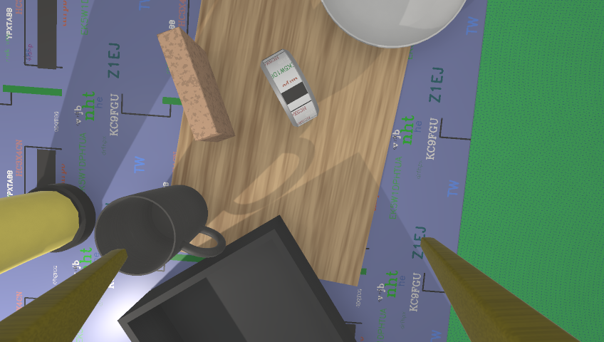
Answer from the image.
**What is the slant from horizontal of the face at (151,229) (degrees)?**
87°

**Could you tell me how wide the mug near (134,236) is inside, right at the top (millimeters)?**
78 mm

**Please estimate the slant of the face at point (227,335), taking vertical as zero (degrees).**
90°

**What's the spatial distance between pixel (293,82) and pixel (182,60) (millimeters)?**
116 mm

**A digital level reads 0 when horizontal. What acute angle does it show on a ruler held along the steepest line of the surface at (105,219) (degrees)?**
90°

